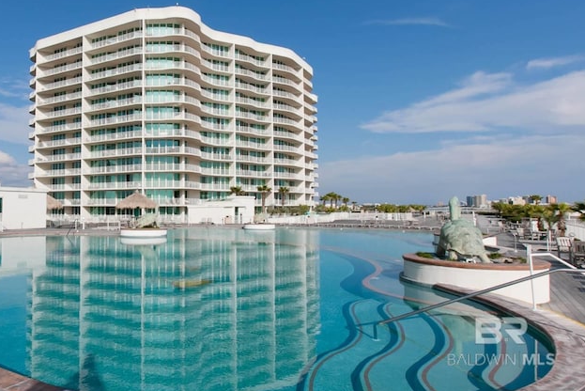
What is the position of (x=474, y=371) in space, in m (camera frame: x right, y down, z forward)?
(2.59, 2.50, 5.29)

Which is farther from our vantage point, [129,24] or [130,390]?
[129,24]

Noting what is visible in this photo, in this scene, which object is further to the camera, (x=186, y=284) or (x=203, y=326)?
(x=186, y=284)

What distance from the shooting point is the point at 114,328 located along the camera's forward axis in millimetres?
7528

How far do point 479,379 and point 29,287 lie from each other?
40.1 feet

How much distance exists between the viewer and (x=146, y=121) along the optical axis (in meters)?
46.8

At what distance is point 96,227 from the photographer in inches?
1443

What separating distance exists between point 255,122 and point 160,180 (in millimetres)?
16961

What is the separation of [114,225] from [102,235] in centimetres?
1107

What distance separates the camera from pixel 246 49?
55.4 meters

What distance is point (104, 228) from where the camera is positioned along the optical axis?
34765 millimetres

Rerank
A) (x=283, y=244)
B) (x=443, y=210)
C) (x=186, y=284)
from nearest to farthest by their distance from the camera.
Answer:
1. (x=186, y=284)
2. (x=283, y=244)
3. (x=443, y=210)

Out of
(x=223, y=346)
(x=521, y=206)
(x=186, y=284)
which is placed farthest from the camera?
(x=521, y=206)

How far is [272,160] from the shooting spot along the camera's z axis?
56746 millimetres

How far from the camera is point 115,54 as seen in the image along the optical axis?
159 ft

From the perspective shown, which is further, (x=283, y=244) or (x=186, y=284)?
(x=283, y=244)

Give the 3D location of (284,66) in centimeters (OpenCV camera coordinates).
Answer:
(-134, -2067, 5982)

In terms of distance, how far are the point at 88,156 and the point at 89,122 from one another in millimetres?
4684

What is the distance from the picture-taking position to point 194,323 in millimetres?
7814

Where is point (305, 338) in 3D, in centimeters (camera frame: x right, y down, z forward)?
(25, 269, 700)

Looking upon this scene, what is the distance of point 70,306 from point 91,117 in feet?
162

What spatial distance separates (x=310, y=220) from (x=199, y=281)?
33.1 meters

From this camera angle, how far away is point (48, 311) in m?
8.67
